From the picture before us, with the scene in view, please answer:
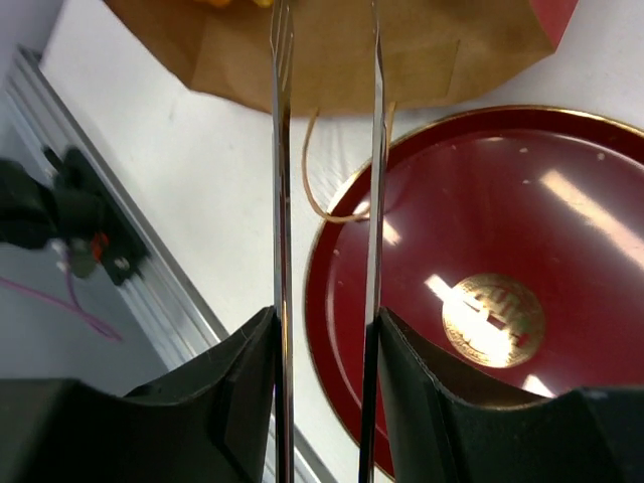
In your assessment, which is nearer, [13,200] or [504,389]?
[504,389]

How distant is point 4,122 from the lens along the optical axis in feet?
1.951

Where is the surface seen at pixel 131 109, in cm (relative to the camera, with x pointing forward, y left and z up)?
(46.9, 23.8, 16.6)

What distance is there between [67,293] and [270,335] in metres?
0.559

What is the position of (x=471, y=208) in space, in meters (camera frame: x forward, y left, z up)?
(0.294, -0.105, 0.029)

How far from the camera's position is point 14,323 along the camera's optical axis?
63.1 cm

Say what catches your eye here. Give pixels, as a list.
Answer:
- loose cord handle [305, 177]

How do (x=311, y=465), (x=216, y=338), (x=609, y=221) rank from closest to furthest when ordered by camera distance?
1. (x=609, y=221)
2. (x=311, y=465)
3. (x=216, y=338)

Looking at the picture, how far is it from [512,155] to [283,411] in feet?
0.780

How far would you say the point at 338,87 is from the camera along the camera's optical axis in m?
0.325

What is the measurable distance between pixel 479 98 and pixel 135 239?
15.53 inches

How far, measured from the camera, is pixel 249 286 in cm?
40.4

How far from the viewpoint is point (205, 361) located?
0.091m

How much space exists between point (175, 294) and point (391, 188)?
0.920 feet

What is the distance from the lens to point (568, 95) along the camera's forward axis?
0.264 m

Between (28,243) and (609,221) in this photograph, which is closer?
(609,221)

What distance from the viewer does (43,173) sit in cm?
55.1

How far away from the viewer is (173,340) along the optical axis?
1.502ft
